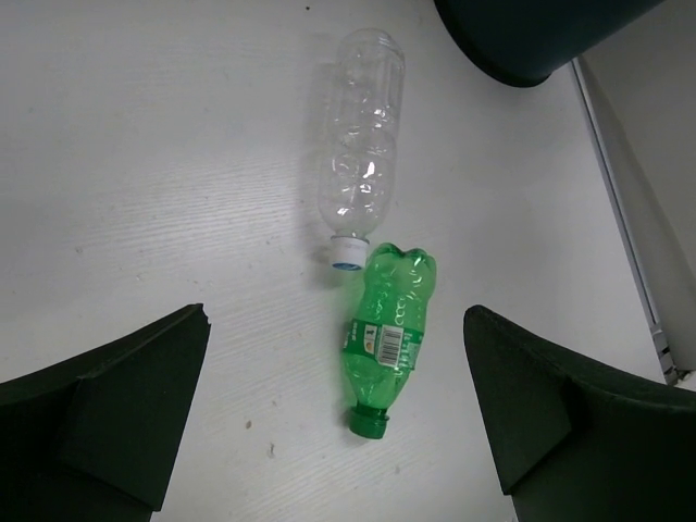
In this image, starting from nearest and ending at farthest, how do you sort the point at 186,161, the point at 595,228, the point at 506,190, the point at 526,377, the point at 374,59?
the point at 526,377 → the point at 186,161 → the point at 374,59 → the point at 506,190 → the point at 595,228

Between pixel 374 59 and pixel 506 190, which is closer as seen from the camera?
pixel 374 59

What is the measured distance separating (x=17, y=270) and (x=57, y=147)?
0.088 meters

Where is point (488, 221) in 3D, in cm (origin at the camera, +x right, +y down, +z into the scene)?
(15.5, -5.1, 47.8)

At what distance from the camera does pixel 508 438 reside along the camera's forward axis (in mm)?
109

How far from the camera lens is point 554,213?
537 mm

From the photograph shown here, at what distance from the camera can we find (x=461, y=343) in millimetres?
432

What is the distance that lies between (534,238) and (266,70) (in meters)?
0.354

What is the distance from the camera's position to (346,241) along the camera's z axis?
340 millimetres

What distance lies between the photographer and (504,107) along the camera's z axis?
52.3 cm

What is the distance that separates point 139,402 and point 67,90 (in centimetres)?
29.3

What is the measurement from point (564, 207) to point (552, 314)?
5.76 inches

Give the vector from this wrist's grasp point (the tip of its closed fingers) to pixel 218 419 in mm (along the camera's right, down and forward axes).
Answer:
(-92, 96, 163)

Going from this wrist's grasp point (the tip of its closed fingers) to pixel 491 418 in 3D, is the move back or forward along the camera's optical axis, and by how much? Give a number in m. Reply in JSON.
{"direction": "back", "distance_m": 0.028}

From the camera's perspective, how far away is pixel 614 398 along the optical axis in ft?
0.219

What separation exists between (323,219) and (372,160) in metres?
0.067

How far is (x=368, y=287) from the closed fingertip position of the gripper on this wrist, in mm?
205

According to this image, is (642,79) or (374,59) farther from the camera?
(642,79)

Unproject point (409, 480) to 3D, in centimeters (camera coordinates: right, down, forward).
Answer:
(5.2, 19.1, 37.9)

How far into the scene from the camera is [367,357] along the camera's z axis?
34.2 cm

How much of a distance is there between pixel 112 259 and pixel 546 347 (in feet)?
0.953

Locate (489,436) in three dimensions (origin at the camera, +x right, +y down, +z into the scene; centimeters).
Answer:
(4.1, 5.0, 12.4)

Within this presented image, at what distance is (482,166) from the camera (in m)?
0.487

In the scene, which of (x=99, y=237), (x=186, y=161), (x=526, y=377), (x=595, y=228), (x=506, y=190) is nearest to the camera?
(x=526, y=377)

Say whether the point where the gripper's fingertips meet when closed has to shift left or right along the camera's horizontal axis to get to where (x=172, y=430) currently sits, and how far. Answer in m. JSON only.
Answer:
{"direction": "left", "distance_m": 0.045}

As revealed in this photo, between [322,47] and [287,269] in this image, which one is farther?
[322,47]

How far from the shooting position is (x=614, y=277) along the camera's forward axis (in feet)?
1.901
